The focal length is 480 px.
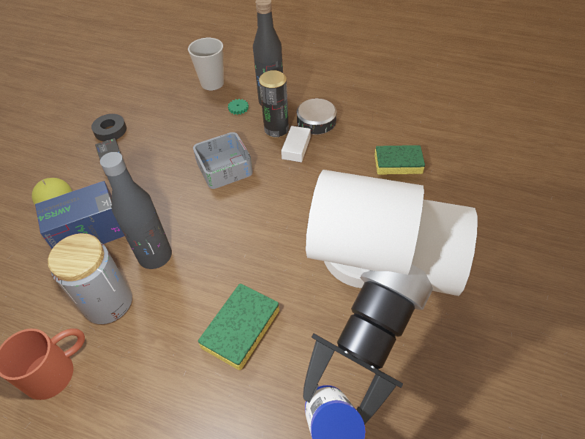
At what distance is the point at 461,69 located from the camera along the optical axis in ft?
3.745

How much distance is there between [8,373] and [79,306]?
0.404ft

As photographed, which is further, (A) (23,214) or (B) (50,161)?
(B) (50,161)

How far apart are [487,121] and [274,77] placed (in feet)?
1.538

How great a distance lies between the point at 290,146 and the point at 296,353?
0.425 meters

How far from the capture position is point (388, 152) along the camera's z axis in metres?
0.938

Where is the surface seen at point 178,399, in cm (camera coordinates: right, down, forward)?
(-16.1, 25.6, 67.6)

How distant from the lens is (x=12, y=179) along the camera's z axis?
0.959 metres

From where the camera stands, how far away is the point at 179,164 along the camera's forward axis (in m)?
0.971

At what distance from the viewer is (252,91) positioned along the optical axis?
43.81 inches

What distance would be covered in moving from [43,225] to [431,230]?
24.22 inches

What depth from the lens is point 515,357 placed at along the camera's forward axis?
699mm

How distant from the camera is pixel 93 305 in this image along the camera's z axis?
0.701 meters

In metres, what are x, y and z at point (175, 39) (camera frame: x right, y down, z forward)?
(-0.312, -0.479, 1.265)

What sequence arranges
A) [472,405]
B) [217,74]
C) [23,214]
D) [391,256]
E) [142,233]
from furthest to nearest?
1. [217,74]
2. [23,214]
3. [142,233]
4. [472,405]
5. [391,256]

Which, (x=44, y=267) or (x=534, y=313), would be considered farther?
(x=44, y=267)

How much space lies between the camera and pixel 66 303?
2.556 feet

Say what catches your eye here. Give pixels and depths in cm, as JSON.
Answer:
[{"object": "sponge", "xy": [239, 326], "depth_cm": 71.6}, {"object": "bottle", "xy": [333, 415], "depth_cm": 47.3}, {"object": "can", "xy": [274, 103], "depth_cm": 93.7}, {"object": "mug", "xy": [31, 355], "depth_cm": 70.2}]
